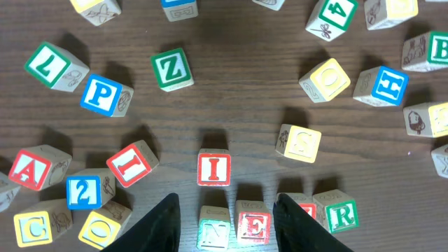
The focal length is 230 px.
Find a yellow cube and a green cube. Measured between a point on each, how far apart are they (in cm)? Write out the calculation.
Yellow cube: at (325, 81), depth ≈ 20.8 cm
Green cube: at (170, 64), depth ≈ 20.0 cm
Offset across the image ≈ 14.1 cm
Depth offset = 20.8 - 20.0 = 0.8 cm
Distance = sqrt(offset across the image^2 + depth offset^2) = sqrt(14.1^2 + 0.8^2) = 14.1 cm
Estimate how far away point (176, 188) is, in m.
0.236
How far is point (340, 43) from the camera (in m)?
0.238
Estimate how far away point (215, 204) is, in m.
0.239
